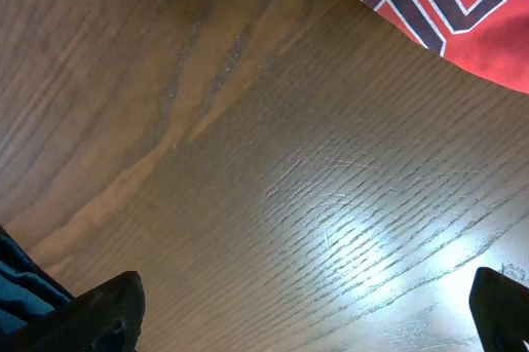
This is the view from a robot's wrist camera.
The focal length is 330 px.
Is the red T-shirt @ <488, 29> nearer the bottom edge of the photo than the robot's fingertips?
no
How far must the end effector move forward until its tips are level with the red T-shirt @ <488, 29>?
3.8 inches
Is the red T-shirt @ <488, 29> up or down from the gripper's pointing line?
up
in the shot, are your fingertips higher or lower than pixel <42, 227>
lower
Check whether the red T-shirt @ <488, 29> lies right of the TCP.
yes
